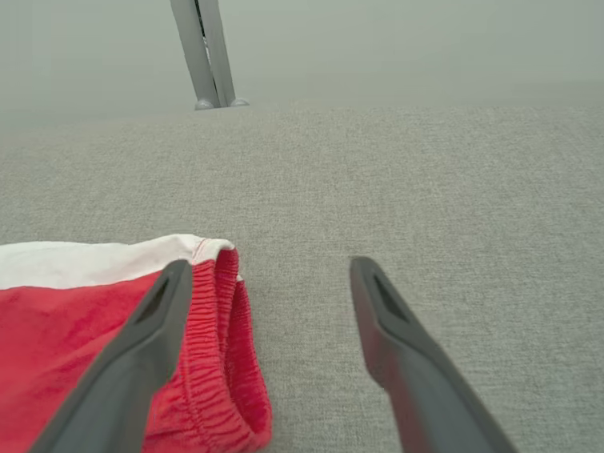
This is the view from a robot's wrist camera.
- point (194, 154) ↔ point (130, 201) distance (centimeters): 7.6
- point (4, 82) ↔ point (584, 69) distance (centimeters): 104.8
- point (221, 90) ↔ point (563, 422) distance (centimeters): 69.4
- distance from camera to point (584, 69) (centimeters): 71.5
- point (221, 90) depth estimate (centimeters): 72.6
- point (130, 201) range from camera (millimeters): 301
